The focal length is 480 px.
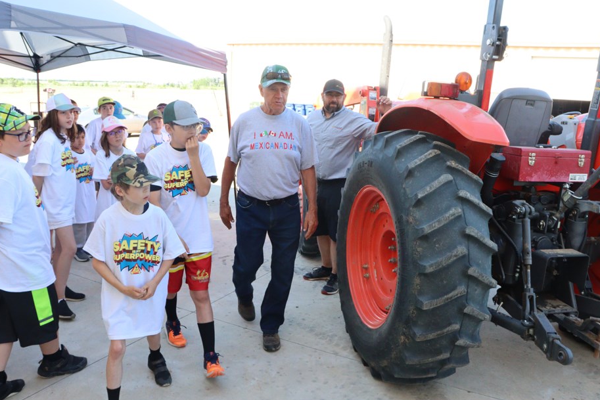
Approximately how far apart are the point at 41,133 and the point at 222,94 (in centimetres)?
3680

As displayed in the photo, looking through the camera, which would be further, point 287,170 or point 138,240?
point 287,170

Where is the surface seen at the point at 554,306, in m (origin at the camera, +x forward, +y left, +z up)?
(2.79, -1.48, -0.62)

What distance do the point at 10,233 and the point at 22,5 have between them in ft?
6.19

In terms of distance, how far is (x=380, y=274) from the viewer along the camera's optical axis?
3204 mm

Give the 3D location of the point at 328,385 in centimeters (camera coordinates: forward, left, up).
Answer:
(290, -17, -112)

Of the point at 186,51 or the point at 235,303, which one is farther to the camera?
the point at 186,51

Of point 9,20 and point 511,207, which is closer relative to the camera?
point 511,207

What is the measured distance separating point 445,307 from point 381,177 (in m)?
0.79

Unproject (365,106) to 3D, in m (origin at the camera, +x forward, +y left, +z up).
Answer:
(5.79, -0.78, 1.12)

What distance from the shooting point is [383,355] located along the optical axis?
2640mm

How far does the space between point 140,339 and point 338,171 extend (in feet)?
6.85

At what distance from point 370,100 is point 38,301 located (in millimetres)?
4249

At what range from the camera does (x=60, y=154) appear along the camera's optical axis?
3.79 m

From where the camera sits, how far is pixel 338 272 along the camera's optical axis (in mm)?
3343

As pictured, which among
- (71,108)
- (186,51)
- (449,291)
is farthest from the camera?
(186,51)

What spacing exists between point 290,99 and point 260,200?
18.6 meters

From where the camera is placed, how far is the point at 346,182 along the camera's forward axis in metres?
3.31

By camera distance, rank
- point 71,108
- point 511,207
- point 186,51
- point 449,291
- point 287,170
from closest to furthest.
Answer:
point 449,291 < point 511,207 < point 287,170 < point 71,108 < point 186,51

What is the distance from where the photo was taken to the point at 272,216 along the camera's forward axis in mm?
3291

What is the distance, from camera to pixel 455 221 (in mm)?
2310

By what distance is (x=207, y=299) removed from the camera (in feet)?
9.84

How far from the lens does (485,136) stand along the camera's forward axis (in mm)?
2419
